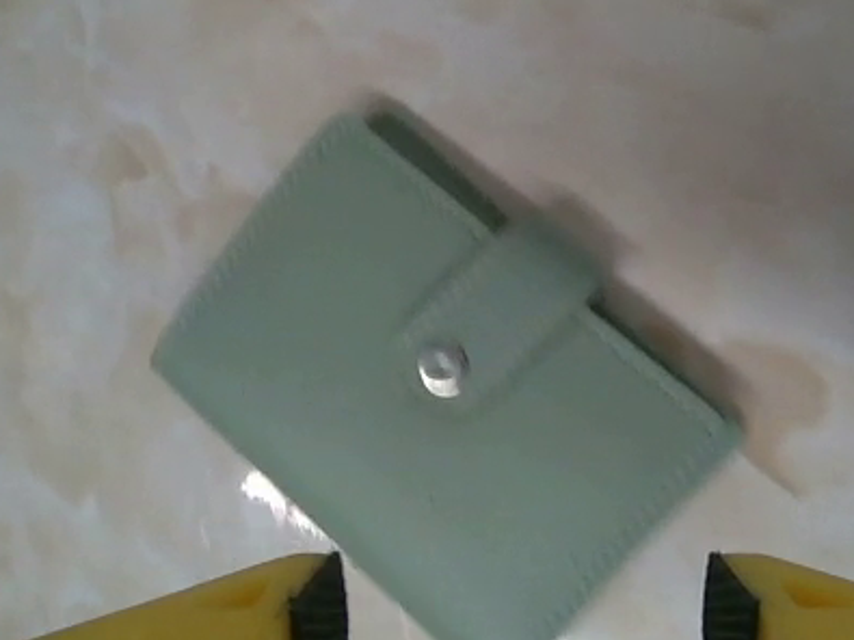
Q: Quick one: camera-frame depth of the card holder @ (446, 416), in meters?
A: 0.187 meters
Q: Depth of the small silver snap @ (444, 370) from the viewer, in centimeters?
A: 18.3 centimeters
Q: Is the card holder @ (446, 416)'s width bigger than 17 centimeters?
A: nope
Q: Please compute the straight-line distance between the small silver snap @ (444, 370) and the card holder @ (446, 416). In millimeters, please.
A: 11 millimeters
